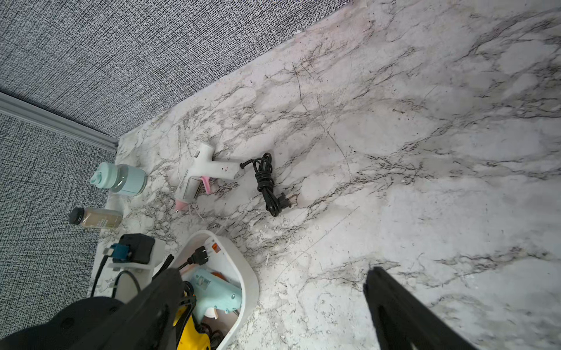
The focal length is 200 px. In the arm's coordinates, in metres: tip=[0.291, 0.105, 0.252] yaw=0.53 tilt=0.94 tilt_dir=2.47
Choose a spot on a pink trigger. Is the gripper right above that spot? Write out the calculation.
Pink trigger: at (205, 179)
Spot straight below the gripper: (345, 264)
Error right in the picture ~ -0.279 m
Error up in the picture ~ 0.161 m
Picture right, in the arm's axes = (cos(yaw), sin(yaw)) = (cos(0.53), sin(0.53)) = (0.863, 0.506)
Picture up, in the arm's axes = (-sin(yaw), cos(yaw)) = (-0.506, 0.863)
Move = error right * picture right + error up * picture up = -0.279 * (0.863, 0.506) + 0.161 * (-0.506, 0.863) = (-0.322, -0.002) m
Target = tip + move = (0.291, 0.105) + (-0.322, -0.002) = (-0.031, 0.103) m
Distance to move = sqrt((-0.322)**2 + (-0.002)**2) = 0.322 m
Lined up (within 0.02 m)? 0.322 >= 0.02, so no
